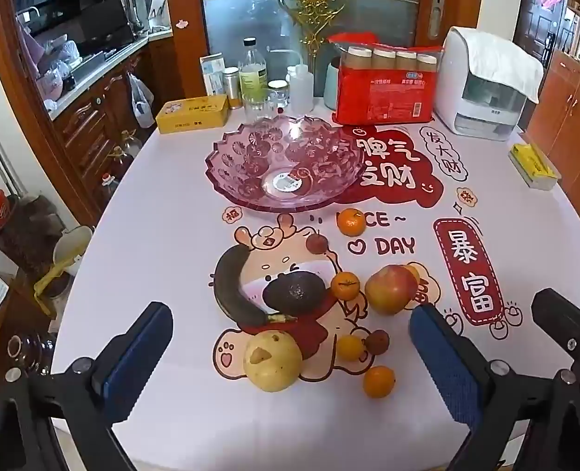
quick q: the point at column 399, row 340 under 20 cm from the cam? No.
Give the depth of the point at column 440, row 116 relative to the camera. ~68.3 cm.
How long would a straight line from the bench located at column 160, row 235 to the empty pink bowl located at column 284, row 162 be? ~28.3 cm.
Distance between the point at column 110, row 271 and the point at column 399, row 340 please ~46.6 cm.
